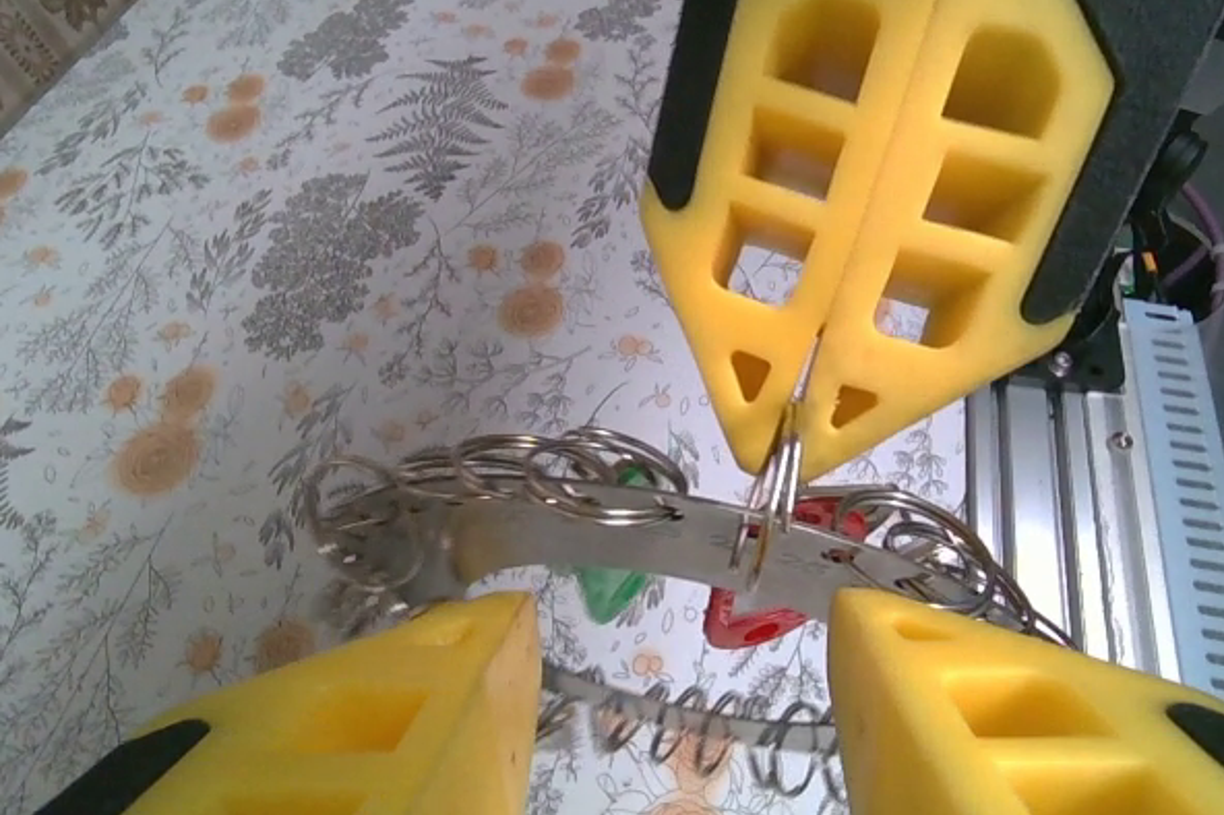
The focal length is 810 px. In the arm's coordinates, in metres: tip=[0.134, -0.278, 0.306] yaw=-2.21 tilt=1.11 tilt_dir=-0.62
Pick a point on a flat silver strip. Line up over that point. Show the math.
Flat silver strip: at (621, 534)
Going straight down, the gripper lands: below the image
Offset right in the image ≈ -0.009 m
Offset up in the image ≈ 0.017 m
Image right, in the arm's axes = (cos(yaw), sin(yaw)) = (cos(-2.21), sin(-2.21)) = (-0.597, -0.803)
Image up, in the arm's axes = (-sin(yaw), cos(yaw)) = (0.803, -0.597)
Move = offset right × image right + offset up × image up = -0.009 × (-0.597, -0.803) + 0.017 × (0.803, -0.597) = (0.019, -0.003) m
Goal = tip + move = (0.134, -0.278) + (0.019, -0.003) = (0.153, -0.281) m
Length of the move = √(0.019² + (-0.003)²) = 0.019 m
Lined up before moving (within 0.02 m)? 0.019 < 0.02, so yes
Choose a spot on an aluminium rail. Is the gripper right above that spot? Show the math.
Aluminium rail: at (1047, 487)
Going straight down, the gripper lands: below the image
Offset right in the image ≈ 0.178 m
Offset up in the image ≈ 0.157 m
Image right, in the arm's axes = (cos(yaw), sin(yaw)) = (cos(-2.21), sin(-2.21)) = (-0.597, -0.803)
Image up, in the arm's axes = (-sin(yaw), cos(yaw)) = (0.803, -0.597)
Move = offset right × image right + offset up × image up = 0.178 × (-0.597, -0.803) + 0.157 × (0.803, -0.597) = (0.020, -0.237) m
Goal = tip + move = (0.134, -0.278) + (0.020, -0.237) = (0.154, -0.515) m
Length of the move = √(0.020² + (-0.237)²) = 0.238 m
Lined up (within 0.02 m)? 0.238 ≥ 0.02, so no
